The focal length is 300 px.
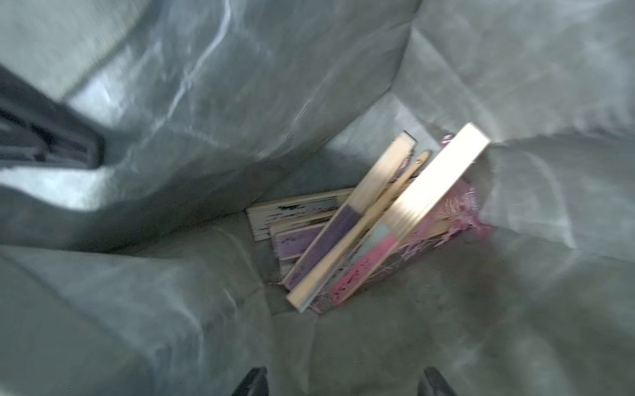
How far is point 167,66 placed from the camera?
0.115 metres

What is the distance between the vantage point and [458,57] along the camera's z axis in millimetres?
179

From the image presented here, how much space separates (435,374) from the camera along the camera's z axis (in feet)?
0.270

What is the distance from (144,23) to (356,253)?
0.256m

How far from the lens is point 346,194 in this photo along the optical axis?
361 mm

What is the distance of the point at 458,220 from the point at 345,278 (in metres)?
0.139

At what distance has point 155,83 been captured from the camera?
118 millimetres

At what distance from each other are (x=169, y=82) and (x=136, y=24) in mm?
24

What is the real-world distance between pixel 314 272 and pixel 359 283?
49 millimetres

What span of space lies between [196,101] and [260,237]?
0.231 meters

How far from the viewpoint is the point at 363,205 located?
323 mm

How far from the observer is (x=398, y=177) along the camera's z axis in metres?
0.328

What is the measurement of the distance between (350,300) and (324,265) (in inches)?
1.73

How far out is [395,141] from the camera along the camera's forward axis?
1.082 ft

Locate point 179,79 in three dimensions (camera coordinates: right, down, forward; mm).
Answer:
(-52, -42, 123)

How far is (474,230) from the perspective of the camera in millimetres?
312

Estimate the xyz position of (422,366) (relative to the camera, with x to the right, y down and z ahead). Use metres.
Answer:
(0.078, 0.117, 0.207)

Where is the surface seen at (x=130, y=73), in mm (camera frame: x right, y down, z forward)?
(-62, -39, 109)
